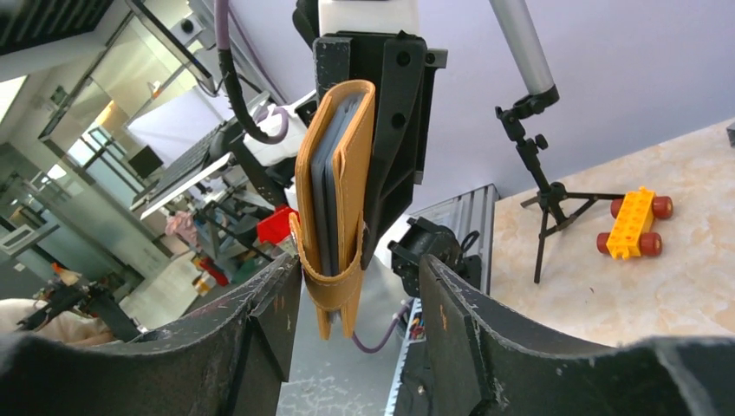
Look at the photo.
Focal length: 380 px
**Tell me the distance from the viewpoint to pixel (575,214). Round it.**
53 centimetres or so.

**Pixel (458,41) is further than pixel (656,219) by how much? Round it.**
Around 15 centimetres, I think.

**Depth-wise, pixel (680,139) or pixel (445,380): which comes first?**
Pixel (445,380) sits closer.

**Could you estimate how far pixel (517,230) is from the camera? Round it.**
It's roughly 61 centimetres from the lens.

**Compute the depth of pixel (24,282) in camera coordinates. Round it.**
It's roughly 422 centimetres from the lens.

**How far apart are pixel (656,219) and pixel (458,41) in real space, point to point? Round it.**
Estimated: 39 centimetres.

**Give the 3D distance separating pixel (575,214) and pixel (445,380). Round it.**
51 centimetres or so.

